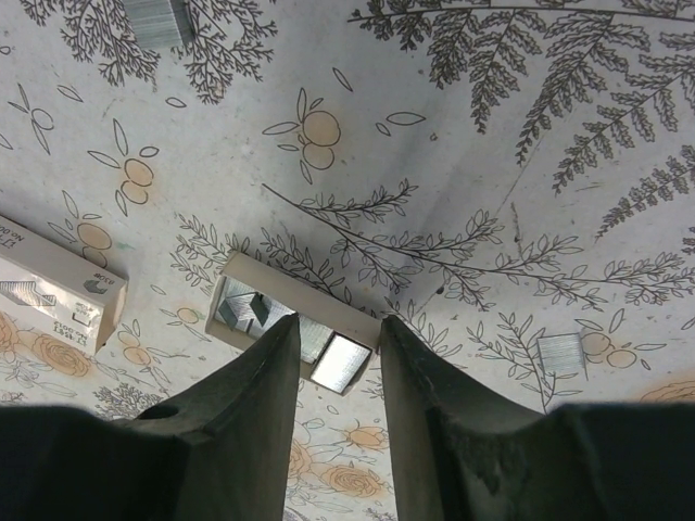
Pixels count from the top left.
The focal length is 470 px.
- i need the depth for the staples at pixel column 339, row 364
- about 15.8 cm
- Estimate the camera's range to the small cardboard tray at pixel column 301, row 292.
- about 15.1 cm
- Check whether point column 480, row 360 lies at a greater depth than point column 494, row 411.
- yep
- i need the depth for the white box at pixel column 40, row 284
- about 15.9 cm
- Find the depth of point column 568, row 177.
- about 11.8 cm
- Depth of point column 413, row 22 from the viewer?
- about 10.5 cm
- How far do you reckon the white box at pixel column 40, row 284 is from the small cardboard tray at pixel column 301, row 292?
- about 9.1 cm
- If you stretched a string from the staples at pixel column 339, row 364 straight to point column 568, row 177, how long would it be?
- about 9.0 cm
